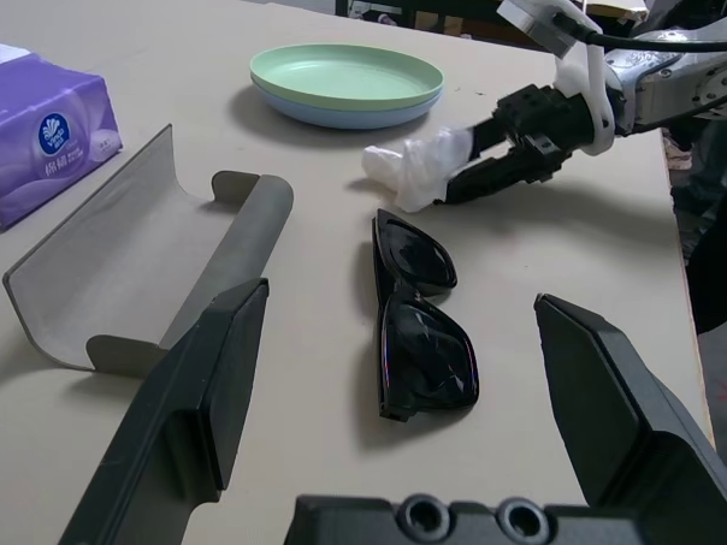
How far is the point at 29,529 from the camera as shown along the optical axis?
17.7 cm

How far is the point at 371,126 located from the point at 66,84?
0.239 meters

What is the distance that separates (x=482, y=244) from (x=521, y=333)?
0.082 m

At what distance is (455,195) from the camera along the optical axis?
1.169ft

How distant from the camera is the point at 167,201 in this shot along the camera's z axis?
0.322 m

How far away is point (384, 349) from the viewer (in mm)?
229

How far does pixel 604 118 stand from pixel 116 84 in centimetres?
45.4

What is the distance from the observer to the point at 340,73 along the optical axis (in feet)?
1.730

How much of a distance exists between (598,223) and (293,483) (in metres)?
0.295

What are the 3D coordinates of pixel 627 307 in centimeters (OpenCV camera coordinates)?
(16.4, 2.2, 29.3)

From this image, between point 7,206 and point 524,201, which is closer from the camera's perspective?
point 7,206

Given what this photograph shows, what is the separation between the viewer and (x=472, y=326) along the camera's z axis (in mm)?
272

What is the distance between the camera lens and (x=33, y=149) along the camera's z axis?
300 millimetres

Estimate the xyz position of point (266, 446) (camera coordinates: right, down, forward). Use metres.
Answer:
(-0.043, 0.078, 0.209)

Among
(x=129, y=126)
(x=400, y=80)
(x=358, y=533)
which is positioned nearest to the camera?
(x=358, y=533)

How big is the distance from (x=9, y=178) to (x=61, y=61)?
308mm

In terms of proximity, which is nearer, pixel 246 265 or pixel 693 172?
pixel 246 265

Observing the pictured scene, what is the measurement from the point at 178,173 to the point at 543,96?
0.276 m

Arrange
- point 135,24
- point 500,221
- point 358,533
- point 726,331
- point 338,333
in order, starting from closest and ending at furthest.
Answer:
point 358,533 → point 338,333 → point 500,221 → point 135,24 → point 726,331

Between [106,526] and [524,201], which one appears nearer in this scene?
[106,526]

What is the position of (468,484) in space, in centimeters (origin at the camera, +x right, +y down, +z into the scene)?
(4.6, 9.2, 20.3)

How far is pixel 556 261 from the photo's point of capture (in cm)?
32.3

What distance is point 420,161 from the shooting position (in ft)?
1.131
